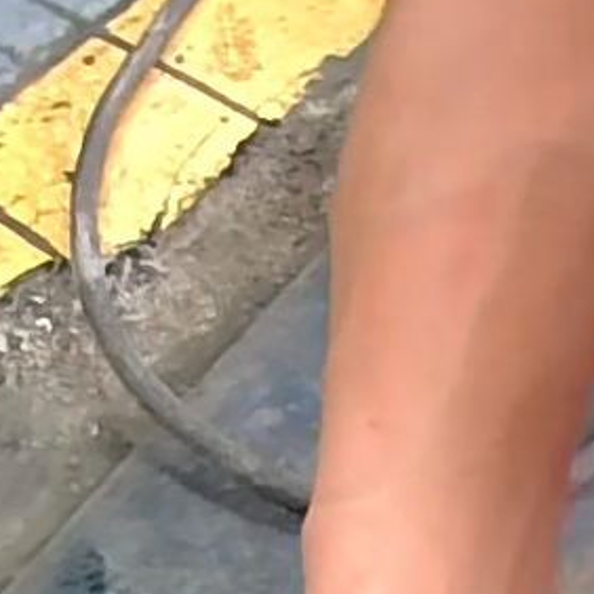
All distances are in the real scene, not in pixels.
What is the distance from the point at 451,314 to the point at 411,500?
0.142 ft

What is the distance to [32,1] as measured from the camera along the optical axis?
797mm

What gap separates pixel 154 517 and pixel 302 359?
0.120 metres

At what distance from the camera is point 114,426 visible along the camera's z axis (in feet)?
2.092

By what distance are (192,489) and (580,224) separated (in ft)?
1.171

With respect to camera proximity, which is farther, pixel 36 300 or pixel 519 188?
pixel 36 300

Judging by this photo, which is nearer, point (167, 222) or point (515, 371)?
point (515, 371)

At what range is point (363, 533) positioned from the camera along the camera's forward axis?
0.860 feet

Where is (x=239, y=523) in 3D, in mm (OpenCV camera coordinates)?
(-29, 111, 587)

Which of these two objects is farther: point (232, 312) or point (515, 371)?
point (232, 312)

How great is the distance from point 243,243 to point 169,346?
8.0 cm

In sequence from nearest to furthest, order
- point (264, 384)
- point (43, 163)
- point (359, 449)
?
point (359, 449) < point (264, 384) < point (43, 163)

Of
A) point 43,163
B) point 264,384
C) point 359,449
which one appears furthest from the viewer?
point 43,163

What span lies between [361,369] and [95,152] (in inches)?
17.62

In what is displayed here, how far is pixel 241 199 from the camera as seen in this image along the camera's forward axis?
2.339ft

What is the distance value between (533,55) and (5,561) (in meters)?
0.423

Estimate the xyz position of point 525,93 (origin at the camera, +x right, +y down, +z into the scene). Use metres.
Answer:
(0.052, -0.047, 0.272)

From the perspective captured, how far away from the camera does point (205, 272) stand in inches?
27.22

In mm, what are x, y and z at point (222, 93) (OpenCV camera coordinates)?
(-48, -130, 749)

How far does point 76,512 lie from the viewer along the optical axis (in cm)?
59.2

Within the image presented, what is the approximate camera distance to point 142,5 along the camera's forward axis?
2.575ft

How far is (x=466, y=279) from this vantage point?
0.901 ft

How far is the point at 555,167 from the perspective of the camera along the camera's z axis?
10.85 inches
